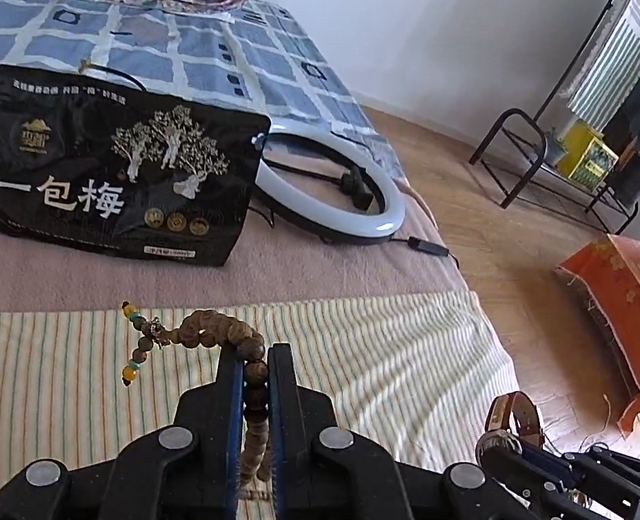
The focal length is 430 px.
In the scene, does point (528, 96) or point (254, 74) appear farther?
point (528, 96)

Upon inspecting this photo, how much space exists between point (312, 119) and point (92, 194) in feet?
1.654

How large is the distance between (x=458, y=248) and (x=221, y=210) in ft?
3.746

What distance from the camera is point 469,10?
1.581 m

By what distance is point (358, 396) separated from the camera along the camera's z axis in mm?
371

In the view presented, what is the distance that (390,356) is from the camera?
414 mm

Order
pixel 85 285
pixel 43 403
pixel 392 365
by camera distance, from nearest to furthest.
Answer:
pixel 43 403 → pixel 85 285 → pixel 392 365

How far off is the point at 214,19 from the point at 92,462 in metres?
1.043

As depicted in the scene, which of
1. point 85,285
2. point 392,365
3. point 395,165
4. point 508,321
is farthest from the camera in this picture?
point 508,321

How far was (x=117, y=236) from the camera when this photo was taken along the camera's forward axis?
336 millimetres

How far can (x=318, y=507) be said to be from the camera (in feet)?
0.220

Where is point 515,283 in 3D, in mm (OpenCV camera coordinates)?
(699, 84, 1402)

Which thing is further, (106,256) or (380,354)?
(380,354)

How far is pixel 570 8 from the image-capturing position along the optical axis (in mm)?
1638

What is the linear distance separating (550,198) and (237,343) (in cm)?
260.5

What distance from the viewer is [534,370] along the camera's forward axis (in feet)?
3.681

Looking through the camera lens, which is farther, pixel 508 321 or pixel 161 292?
pixel 508 321

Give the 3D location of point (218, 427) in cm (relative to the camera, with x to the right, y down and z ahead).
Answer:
(-2.0, 3.5, 8.3)

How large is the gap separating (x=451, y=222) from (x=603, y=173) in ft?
4.197

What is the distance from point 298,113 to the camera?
750 mm

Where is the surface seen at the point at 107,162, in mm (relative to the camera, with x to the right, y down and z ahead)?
(-170, -80, 308)

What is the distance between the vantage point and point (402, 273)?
0.529 m

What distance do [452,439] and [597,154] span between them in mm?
2092
